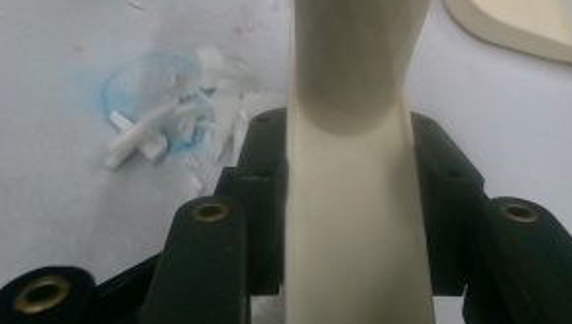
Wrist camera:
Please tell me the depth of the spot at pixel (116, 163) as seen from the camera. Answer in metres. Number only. 0.165
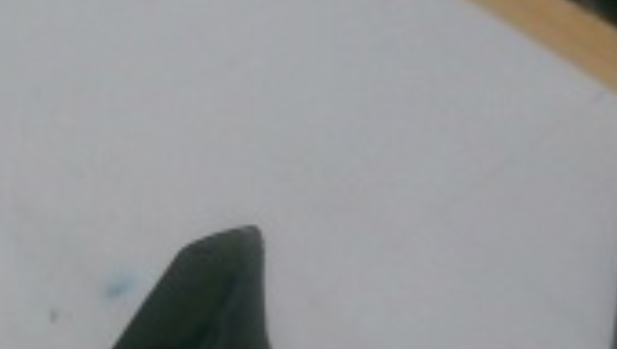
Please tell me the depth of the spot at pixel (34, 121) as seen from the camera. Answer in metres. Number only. 0.318
